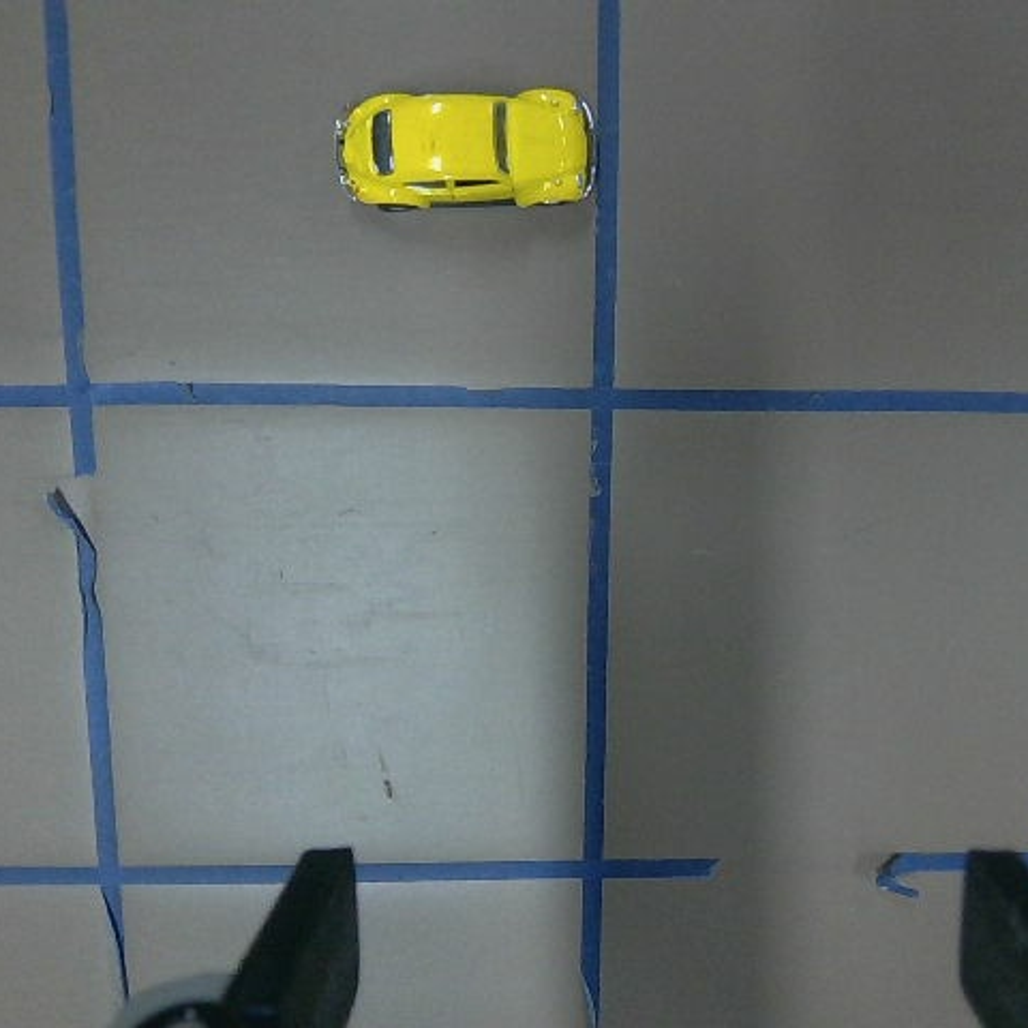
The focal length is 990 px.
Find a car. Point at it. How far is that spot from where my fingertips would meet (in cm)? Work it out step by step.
Where the fingertips would meet: at (652, 874), depth ≈ 16.0 cm
Car: at (425, 150), depth ≈ 41.7 cm
Forward = object depth - fingertip depth = 41.7 - 16.0 = 25.7 cm
Right of the fingertips ≈ -7.6 cm
Down from the fingertips ≈ -21.2 cm
Straight-line distance = √(forward² + right² + down²) = √(25.7² + (-7.6)² + (-21.2)²) = 34.2 cm
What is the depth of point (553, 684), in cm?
49.3
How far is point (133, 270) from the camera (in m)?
0.451
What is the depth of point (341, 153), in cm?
43.1
